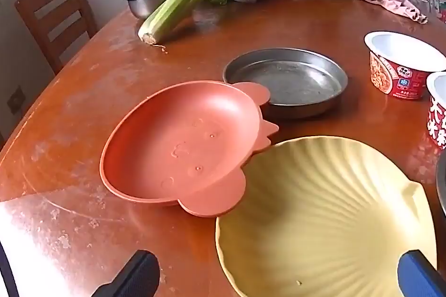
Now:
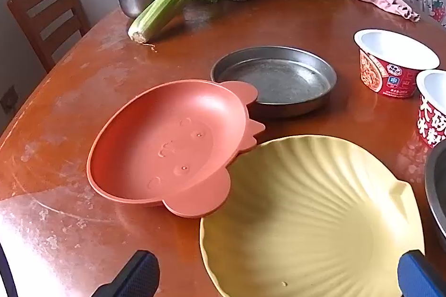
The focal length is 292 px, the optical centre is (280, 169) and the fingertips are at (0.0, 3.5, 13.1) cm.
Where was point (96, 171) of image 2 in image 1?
[109, 171]
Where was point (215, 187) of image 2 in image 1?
[229, 187]
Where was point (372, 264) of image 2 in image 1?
[384, 263]
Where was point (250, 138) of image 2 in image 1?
[264, 139]
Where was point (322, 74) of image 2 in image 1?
[333, 76]
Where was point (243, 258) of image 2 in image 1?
[258, 258]
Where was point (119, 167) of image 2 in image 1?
[131, 167]
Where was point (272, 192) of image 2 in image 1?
[286, 193]
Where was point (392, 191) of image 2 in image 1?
[404, 192]
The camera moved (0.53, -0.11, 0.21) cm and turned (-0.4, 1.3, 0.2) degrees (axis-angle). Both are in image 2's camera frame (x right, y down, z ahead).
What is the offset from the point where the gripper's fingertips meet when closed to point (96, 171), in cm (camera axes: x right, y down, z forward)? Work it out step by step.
In image 1: (109, 171)
Lens distortion: too large to triangulate
Depth ≈ 19.8 cm
Right of the camera ≈ -14.6 cm
Down from the camera ≈ 0.2 cm
From the fingertips = (right, down, depth) - fingertips = (-14.6, 0.2, 19.8) - (0.0, 3.5, 13.1) = (-14.6, -3.3, 6.7) cm
Between the fingers? no
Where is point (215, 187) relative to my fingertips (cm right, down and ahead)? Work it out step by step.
In image 1: (229, 187)
Lens distortion: small
With the camera's turn undone = (229, 187) rotated by (0.4, -1.3, -0.2) degrees = (222, 185)
Shift in x = 222 - 215 = 7 px, too small to triangulate
Depth ≈ 18.4 cm
Right of the camera = (x - centre x) · depth / focal length = (215 - 280) · 18.4 / 292 = -4.1 cm
Down from the camera = (y - centre y) · depth / focal length = (187 - 169) · 18.4 / 292 = 1.1 cm
From the fingertips = (right, down, depth) - fingertips = (-4.1, 1.1, 18.4) - (0.0, 3.5, 13.1) = (-4.1, -2.4, 5.3) cm
Between the fingers? no
